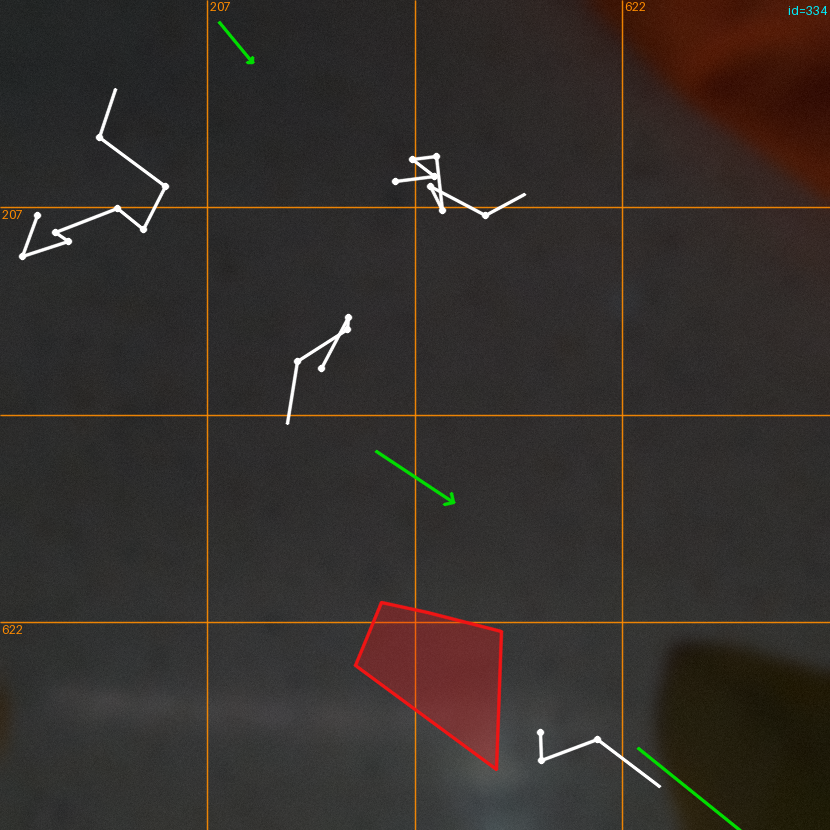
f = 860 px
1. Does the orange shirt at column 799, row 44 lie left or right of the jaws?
Right
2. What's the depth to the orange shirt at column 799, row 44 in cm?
18.7 centimeters
